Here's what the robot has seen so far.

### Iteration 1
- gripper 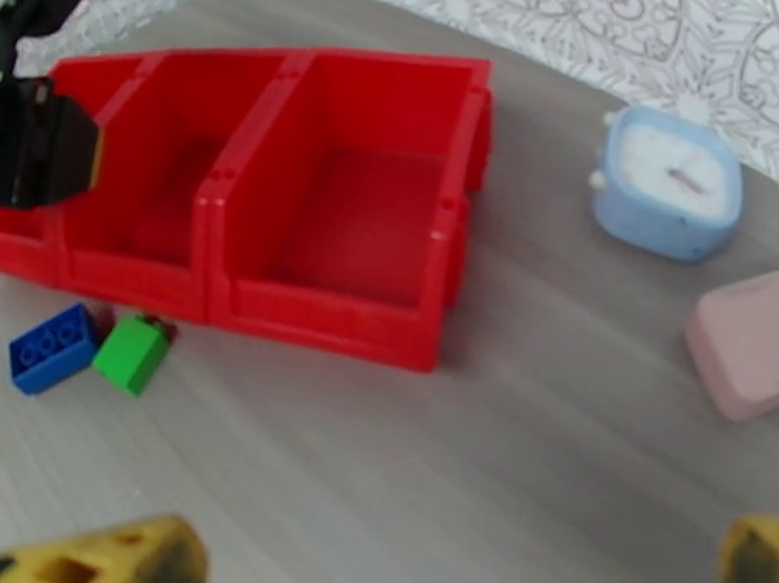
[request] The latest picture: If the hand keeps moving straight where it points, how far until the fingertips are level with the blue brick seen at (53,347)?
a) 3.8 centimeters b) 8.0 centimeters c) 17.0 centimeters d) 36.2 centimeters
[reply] c
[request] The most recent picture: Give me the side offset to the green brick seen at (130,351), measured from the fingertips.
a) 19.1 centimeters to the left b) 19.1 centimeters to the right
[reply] a

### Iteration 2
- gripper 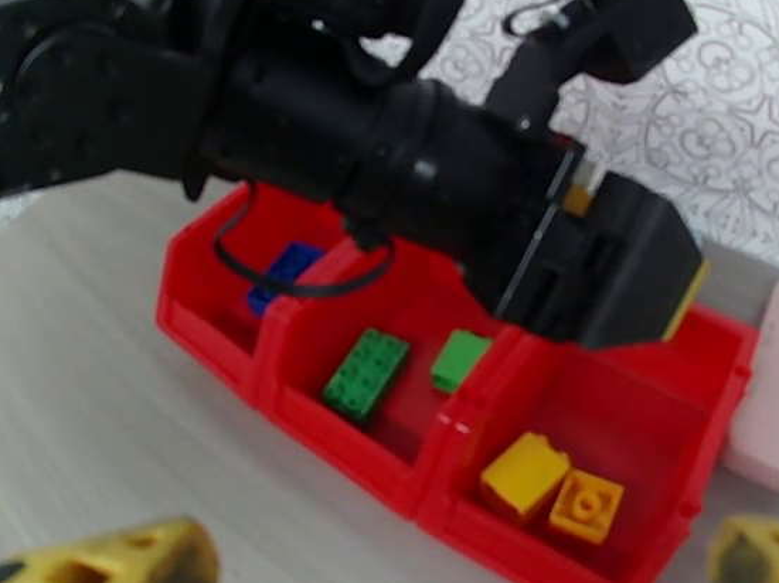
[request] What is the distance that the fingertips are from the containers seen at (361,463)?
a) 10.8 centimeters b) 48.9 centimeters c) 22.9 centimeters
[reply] c
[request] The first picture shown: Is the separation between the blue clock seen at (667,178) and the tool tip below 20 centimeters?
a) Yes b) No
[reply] b
